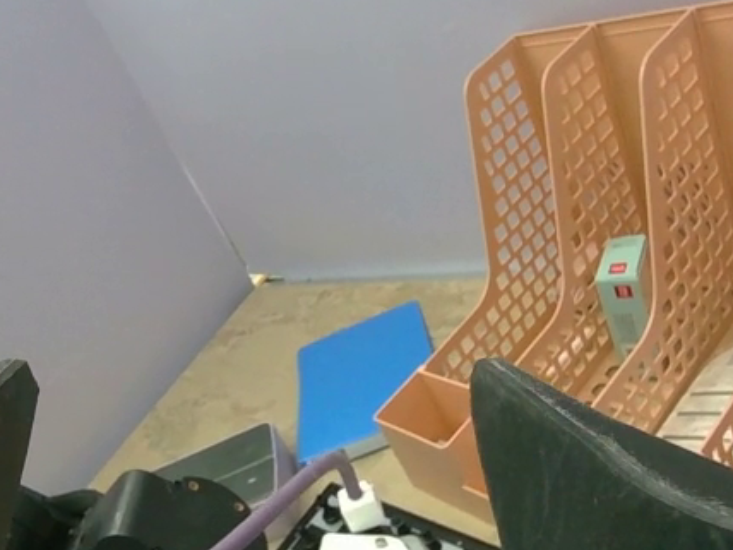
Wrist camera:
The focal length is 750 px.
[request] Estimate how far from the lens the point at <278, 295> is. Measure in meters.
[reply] The camera is 1.08 meters from the point at <278, 295>.
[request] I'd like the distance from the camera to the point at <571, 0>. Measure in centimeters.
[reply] The point at <571, 0> sits about 68 centimeters away.
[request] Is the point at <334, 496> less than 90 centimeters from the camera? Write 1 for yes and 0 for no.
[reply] 1
